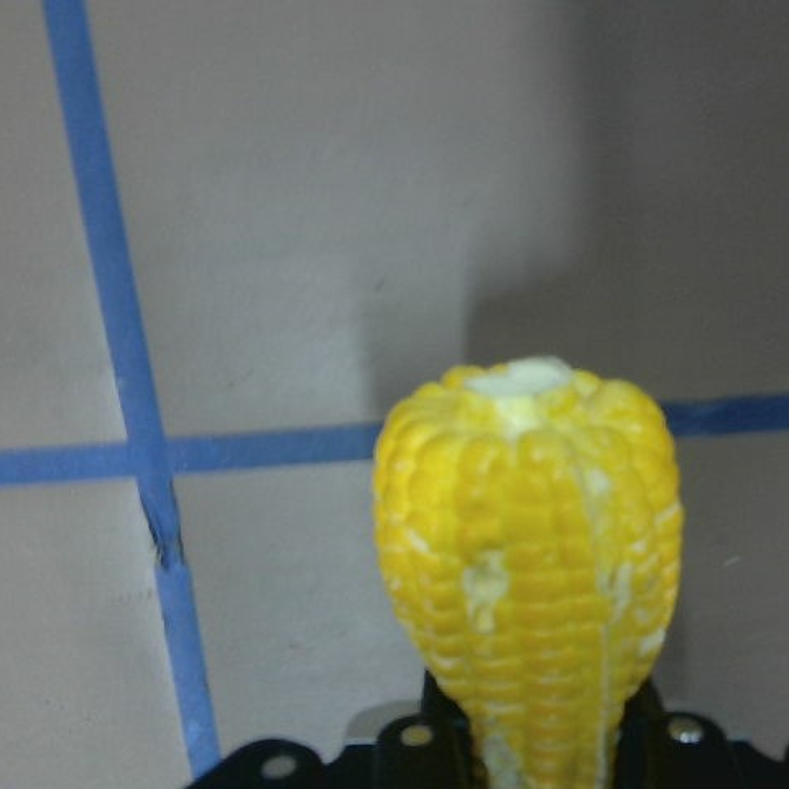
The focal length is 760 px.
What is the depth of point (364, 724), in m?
0.223
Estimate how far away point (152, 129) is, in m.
0.186
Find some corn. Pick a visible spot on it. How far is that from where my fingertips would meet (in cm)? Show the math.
Where the fingertips would meet: at (527, 670), depth ≈ 16.0 cm
Corn: at (526, 475), depth ≈ 11.5 cm
Forward = object depth − fingertip depth = 11.5 − 16.0 = -4.5 cm
Right of the fingertips ≈ -0.4 cm
Down from the fingertips ≈ -4.6 cm
Distance = √(forward² + right² + down²) = √((-4.5)² + (-0.4)² + (-4.6)²) = 6.4 cm
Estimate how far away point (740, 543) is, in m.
0.212
